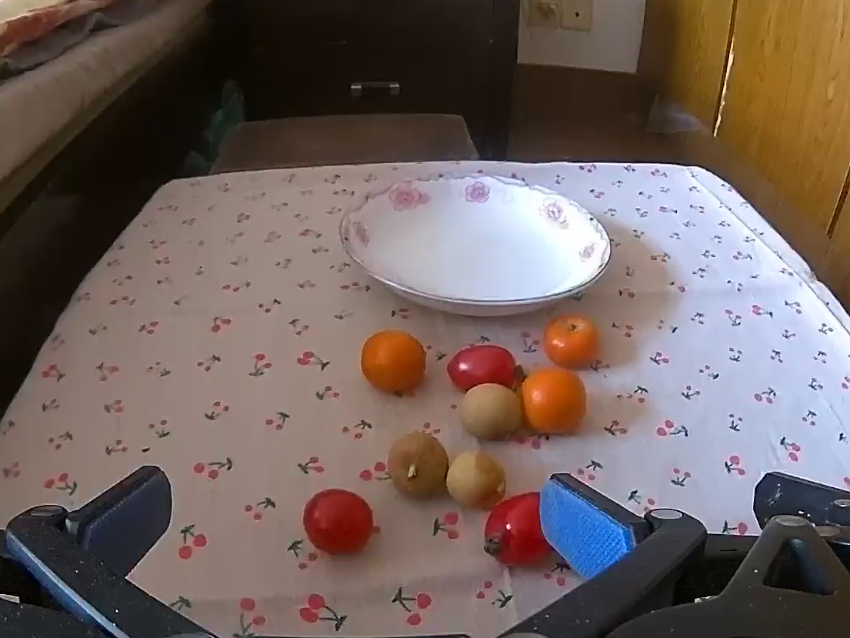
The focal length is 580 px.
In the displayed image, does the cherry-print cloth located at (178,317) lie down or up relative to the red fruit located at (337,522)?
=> up
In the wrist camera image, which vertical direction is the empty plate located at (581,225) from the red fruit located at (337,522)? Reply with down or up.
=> up
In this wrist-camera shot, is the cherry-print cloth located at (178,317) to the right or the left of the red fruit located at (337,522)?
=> left
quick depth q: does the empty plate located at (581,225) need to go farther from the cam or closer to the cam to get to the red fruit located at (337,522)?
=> closer
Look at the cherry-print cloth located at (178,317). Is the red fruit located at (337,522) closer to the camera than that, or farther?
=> closer
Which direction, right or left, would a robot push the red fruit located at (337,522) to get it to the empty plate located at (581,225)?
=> right
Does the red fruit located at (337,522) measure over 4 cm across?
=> no
